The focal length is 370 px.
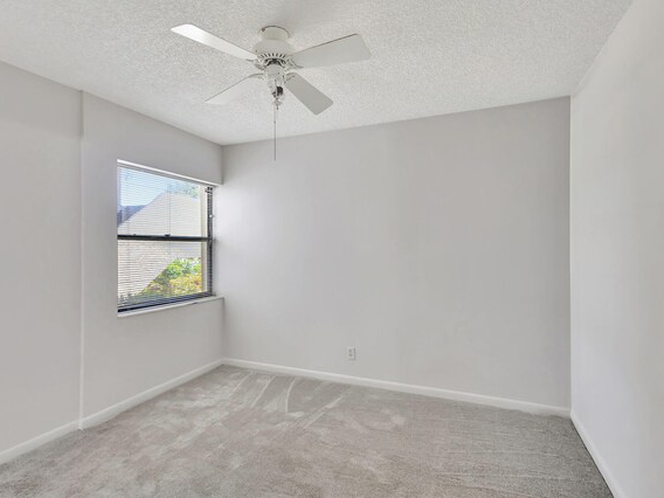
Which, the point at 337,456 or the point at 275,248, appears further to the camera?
the point at 275,248

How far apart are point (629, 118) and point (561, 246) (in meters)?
1.31

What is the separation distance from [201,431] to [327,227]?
2057mm

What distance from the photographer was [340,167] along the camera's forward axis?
363 centimetres

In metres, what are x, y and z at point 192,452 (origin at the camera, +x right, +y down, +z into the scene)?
(-0.90, 1.32, 2.37)

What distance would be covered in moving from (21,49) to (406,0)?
2.17 m

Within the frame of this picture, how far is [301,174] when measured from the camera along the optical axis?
3796 millimetres

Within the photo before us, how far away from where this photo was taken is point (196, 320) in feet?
12.5

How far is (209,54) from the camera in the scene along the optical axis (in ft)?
7.04

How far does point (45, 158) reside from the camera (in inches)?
96.8

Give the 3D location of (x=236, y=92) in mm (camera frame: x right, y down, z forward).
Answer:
(-561, -917, 2166)

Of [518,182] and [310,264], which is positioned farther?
[310,264]

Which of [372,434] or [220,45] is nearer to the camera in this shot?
[220,45]

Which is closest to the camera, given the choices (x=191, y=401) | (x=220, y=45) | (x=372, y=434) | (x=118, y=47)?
(x=220, y=45)

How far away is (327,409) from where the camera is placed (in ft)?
9.93

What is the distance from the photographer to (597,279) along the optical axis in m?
2.26

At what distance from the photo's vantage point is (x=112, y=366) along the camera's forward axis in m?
2.90

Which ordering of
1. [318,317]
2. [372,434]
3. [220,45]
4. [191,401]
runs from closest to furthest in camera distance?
[220,45] < [372,434] < [191,401] < [318,317]

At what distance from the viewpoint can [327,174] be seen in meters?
3.68

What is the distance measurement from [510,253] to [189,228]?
3094 mm

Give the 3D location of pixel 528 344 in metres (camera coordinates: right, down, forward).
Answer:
(1.58, 0.76, 3.02)

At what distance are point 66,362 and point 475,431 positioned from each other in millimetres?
2960

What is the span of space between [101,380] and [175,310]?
0.88 meters
